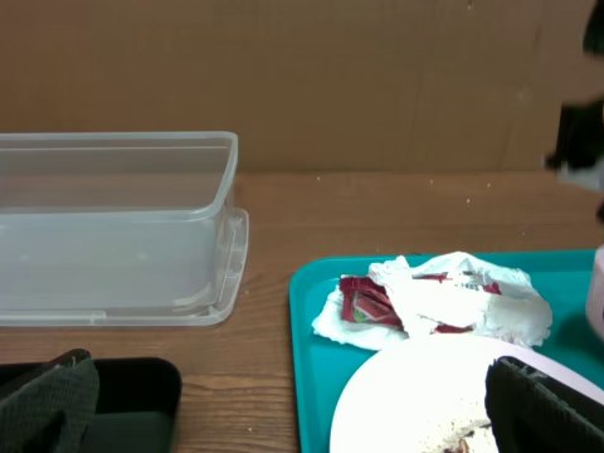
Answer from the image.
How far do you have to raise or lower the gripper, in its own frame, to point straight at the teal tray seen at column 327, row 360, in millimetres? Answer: Down by 149 millimetres.
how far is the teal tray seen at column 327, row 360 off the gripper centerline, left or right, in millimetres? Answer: Right by 25 millimetres.
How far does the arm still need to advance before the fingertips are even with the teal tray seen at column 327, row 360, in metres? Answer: Around 0.158 metres.
